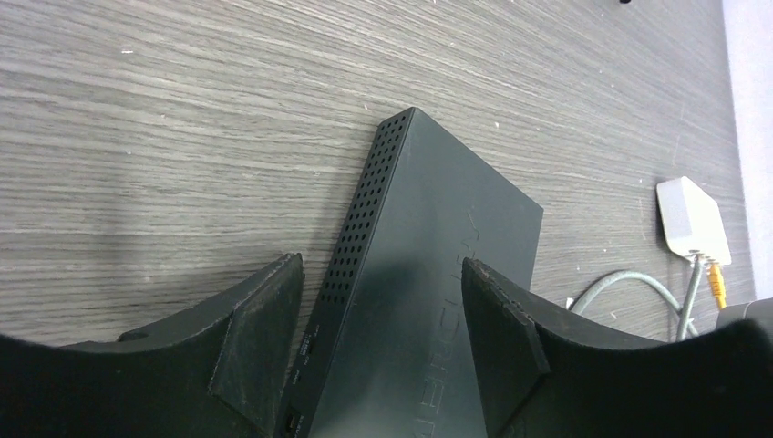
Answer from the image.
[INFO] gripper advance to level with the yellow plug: 5.4 in
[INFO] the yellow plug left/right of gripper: right
